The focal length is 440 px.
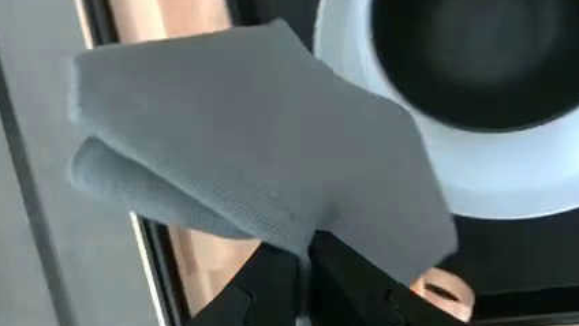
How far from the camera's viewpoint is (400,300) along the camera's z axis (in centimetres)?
6.9

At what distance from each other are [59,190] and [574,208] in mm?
1599

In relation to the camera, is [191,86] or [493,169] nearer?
[191,86]

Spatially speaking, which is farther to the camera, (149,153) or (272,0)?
(272,0)

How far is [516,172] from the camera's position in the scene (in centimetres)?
34.0

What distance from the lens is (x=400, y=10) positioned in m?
0.307

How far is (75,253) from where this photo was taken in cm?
154.9

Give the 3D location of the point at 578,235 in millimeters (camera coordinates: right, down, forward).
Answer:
(215, 54, 342)

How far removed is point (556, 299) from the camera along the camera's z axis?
0.345m

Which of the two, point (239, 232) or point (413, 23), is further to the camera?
point (413, 23)

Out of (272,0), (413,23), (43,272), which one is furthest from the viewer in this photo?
(43,272)

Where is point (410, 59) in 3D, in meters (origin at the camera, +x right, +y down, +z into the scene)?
(0.083, -0.072, 0.313)

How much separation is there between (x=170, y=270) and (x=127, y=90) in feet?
1.250

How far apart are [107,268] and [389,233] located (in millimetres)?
1581

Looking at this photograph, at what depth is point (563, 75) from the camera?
0.946 feet

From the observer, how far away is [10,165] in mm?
1599

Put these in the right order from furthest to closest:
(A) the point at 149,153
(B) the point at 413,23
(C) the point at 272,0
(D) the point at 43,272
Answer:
1. (D) the point at 43,272
2. (C) the point at 272,0
3. (B) the point at 413,23
4. (A) the point at 149,153

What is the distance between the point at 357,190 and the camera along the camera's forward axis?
0.387ft

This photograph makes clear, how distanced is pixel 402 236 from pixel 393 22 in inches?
8.27

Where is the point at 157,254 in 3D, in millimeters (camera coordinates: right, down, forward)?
(-133, 92, 436)

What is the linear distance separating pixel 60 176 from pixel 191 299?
130.2cm

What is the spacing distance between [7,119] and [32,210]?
0.354 metres

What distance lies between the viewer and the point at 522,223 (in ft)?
1.153
